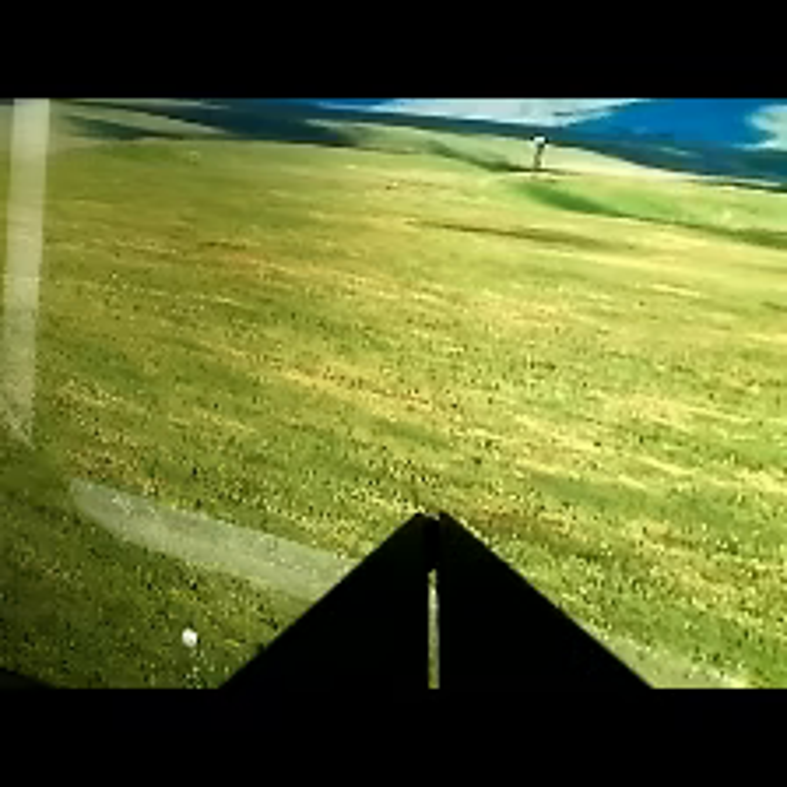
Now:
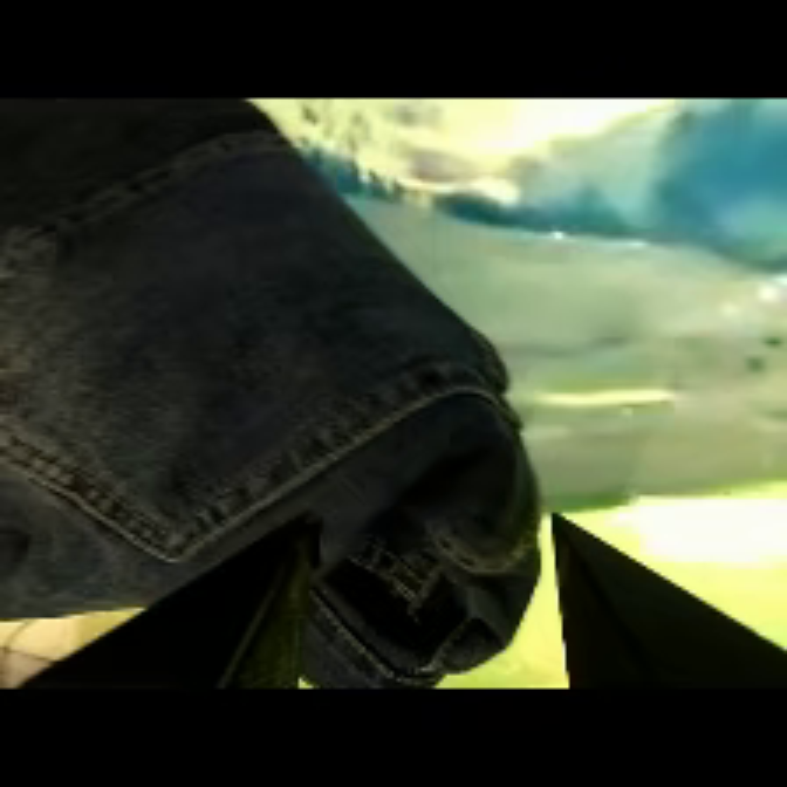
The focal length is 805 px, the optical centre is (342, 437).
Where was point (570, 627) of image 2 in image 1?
on the gripper
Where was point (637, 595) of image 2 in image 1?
on the gripper
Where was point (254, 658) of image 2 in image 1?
on the gripper
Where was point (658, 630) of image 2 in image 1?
on the gripper
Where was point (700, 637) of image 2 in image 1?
on the gripper
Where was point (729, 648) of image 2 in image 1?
on the gripper
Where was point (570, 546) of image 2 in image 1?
on the gripper
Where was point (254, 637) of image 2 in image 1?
on the gripper
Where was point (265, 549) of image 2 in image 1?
on the gripper
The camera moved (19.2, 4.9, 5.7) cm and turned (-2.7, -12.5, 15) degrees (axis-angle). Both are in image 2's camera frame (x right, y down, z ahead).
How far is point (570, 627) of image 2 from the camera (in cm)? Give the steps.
Same point in image 1: it moves with the camera, so can't triangulate
Depth by eye: about 15.0 cm
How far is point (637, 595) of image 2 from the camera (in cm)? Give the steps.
Same point in image 1: it moves with the camera, so can't triangulate
Depth by eye: about 12.6 cm
